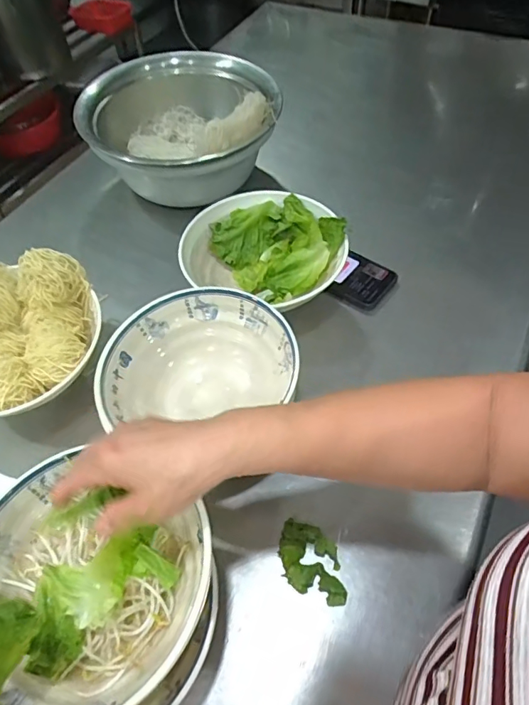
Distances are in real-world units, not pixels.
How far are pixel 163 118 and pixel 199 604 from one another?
83.4 cm

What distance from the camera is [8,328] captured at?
1.964 ft

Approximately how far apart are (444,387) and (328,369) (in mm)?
294

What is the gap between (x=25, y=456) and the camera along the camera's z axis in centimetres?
57.9

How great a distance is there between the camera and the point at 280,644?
46.2 centimetres

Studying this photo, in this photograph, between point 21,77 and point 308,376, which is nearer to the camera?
point 308,376

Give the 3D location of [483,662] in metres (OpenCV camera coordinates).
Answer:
(0.094, 0.133, 0.209)

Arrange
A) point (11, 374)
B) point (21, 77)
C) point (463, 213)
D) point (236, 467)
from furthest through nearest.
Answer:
point (21, 77) > point (463, 213) > point (11, 374) > point (236, 467)

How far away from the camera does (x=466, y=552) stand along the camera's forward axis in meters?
0.50

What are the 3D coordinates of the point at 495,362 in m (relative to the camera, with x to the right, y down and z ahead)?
(0.306, 0.013, 0.641)

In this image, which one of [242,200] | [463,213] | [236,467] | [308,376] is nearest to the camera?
[236,467]

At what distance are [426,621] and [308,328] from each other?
358mm

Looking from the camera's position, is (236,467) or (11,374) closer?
(236,467)

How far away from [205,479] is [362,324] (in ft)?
1.32

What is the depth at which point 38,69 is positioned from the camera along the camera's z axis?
5.875ft

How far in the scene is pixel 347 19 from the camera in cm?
125.4

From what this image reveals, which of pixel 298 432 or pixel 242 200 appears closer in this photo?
pixel 298 432

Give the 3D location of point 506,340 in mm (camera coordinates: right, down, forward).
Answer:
(327, -16, 655)

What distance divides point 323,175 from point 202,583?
0.69 m

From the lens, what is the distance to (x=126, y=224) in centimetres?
81.4

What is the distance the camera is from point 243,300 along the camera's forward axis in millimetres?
560

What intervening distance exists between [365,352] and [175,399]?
0.25m

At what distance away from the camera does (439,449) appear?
0.33 meters
